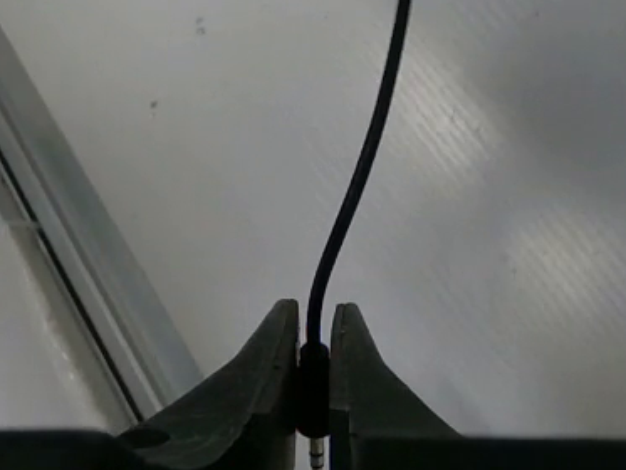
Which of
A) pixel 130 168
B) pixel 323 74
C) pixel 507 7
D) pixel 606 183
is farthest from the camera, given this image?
pixel 130 168

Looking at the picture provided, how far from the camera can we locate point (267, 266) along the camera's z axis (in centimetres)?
26.0

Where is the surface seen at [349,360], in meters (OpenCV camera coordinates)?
(0.006, 0.020, 0.104)

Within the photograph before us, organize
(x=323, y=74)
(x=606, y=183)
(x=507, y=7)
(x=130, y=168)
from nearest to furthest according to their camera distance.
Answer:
(x=606, y=183) → (x=507, y=7) → (x=323, y=74) → (x=130, y=168)

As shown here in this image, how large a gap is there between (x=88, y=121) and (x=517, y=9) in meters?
0.194

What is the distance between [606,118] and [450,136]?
54 mm

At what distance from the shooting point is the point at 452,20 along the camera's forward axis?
0.248 metres

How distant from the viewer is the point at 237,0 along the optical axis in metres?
0.288

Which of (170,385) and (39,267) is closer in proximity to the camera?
(170,385)

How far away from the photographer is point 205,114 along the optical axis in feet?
0.931

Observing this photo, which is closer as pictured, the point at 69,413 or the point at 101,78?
the point at 69,413

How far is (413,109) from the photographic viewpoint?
24.8 cm

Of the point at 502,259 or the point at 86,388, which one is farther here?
the point at 86,388

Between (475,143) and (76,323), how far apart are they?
0.184m

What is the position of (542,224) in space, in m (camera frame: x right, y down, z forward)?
(0.079, -0.004, 0.223)

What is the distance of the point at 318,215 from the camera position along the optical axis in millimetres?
255

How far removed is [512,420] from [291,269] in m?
0.098

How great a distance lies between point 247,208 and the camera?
0.268 meters

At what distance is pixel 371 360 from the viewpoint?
0.345 ft

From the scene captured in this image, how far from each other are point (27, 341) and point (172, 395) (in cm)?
7.4

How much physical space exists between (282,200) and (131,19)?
4.80 inches

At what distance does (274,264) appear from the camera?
0.849ft

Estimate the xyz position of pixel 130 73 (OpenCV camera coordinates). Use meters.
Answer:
(-0.083, -0.074, 0.303)
